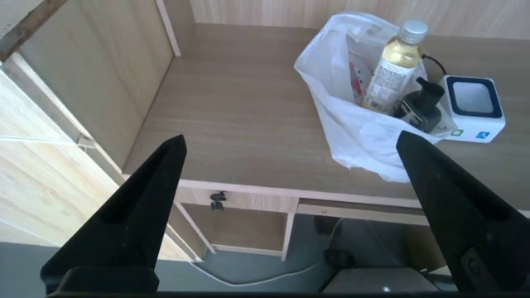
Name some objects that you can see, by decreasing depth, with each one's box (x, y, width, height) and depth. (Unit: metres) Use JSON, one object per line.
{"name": "white plastic bag", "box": [295, 12, 160, 170], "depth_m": 0.452}
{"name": "clear plastic bottle", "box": [363, 20, 65, 94], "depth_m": 0.449}

